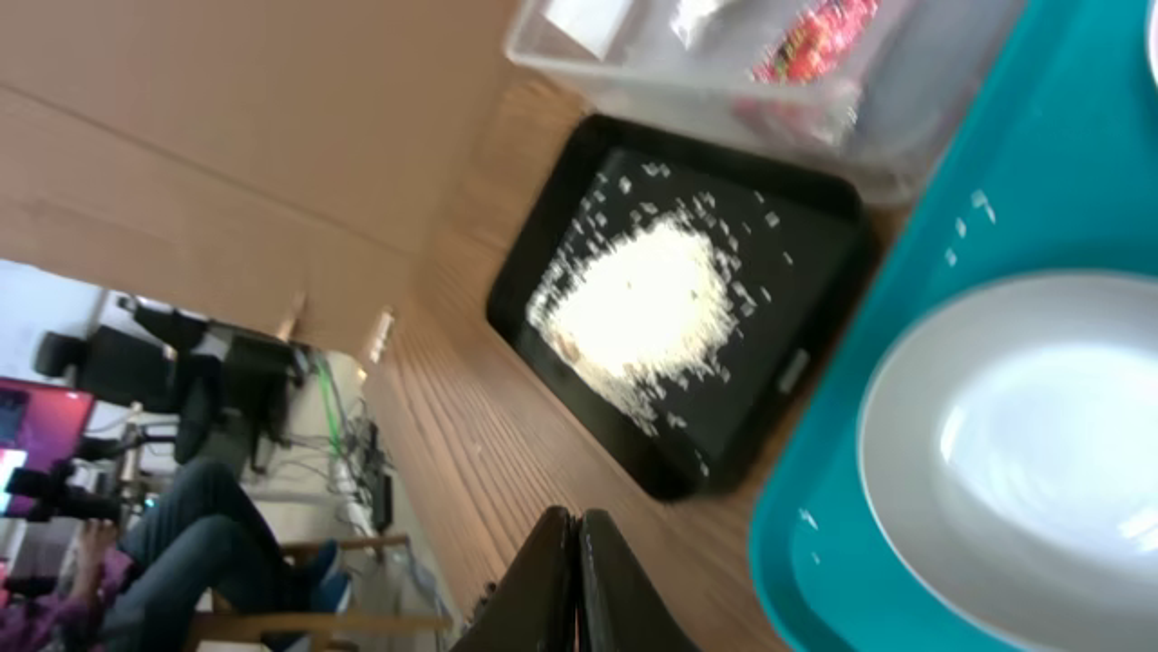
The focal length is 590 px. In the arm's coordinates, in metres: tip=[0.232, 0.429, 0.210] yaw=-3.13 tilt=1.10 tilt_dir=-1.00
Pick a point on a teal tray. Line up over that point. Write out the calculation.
Teal tray: pixel (1039, 201)
Spot straight below the gripper: (927, 567)
Offset right in the image ≈ 0.062 m
Offset up in the image ≈ 0.144 m
Image right, in the arm's axes = (cos(yaw), sin(yaw)) = (cos(-3.13), sin(-3.13)) = (-1.000, -0.012)
Image up, in the arm's axes = (-sin(yaw), cos(yaw)) = (0.012, -1.000)
Move = offset right * image right + offset up * image up = 0.062 * (-1.000, -0.012) + 0.144 * (0.012, -1.000) = (-0.060, -0.145) m
New position = tip + move = (0.232, 0.429) + (-0.060, -0.145) = (0.172, 0.284) m
Distance to move = sqrt((-0.060)^2 + (-0.145)^2) = 0.157 m
Lined up already (within 0.02 m)? 0.157 >= 0.02, so no
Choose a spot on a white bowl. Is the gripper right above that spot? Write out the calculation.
White bowl: pixel (1006, 450)
Spot straight below the gripper: (927, 567)
Offset right in the image ≈ 0.026 m
Offset up in the image ≈ 0.044 m
Image right, in the arm's axes = (cos(yaw), sin(yaw)) = (cos(-3.13), sin(-3.13)) = (-1.000, -0.012)
Image up, in the arm's axes = (-sin(yaw), cos(yaw)) = (0.012, -1.000)
Move = offset right * image right + offset up * image up = 0.026 * (-1.000, -0.012) + 0.044 * (0.012, -1.000) = (-0.025, -0.044) m
New position = tip + move = (0.232, 0.429) + (-0.025, -0.044) = (0.207, 0.385) m
Distance to move = sqrt((-0.025)^2 + (-0.044)^2) = 0.051 m
Lined up (within 0.02 m)? 0.051 >= 0.02, so no
